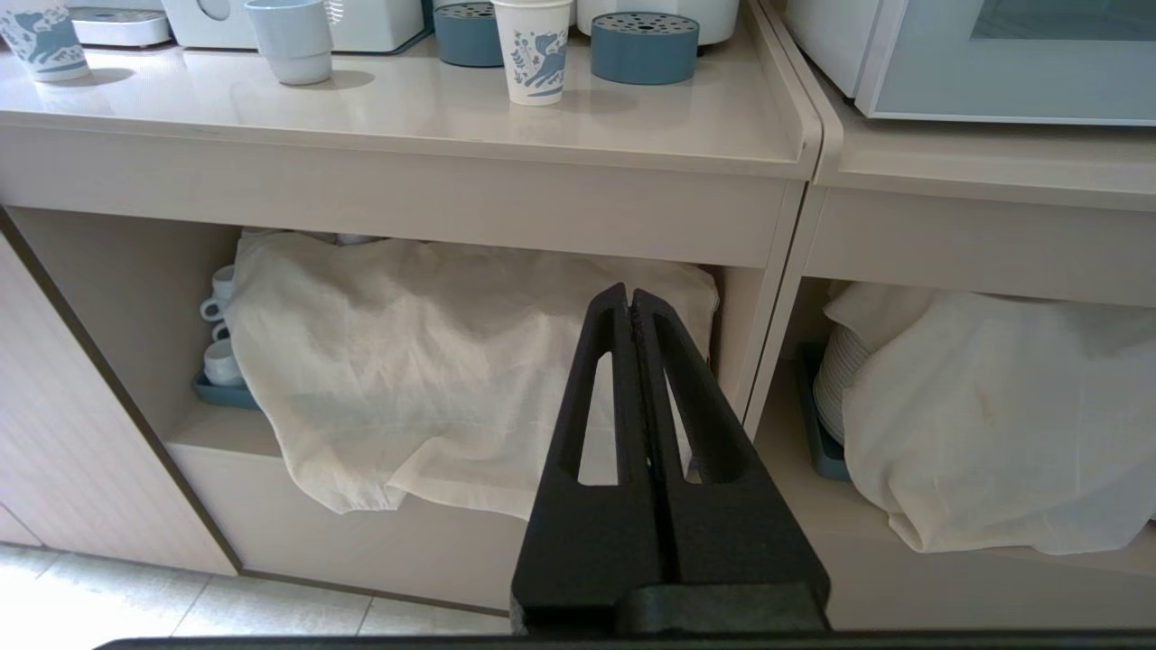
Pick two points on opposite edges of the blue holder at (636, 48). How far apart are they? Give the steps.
Physical size ≈ 11.4 cm
Opposite edges: (591, 48), (697, 48)
Size in the image = 697 - 591 = 106 px
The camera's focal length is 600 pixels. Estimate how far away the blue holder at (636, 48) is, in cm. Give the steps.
Depth = focal length * physical size / size in the image = 600 * 11.4 / 106 = 64.5 cm
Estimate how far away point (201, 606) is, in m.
1.083
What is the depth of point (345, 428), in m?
0.864
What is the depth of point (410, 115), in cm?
55.9
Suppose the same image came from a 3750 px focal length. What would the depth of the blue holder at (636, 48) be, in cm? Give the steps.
Depth = focal length * physical size / size in the image = 3750 * 11.4 / 106 = 403.3 cm
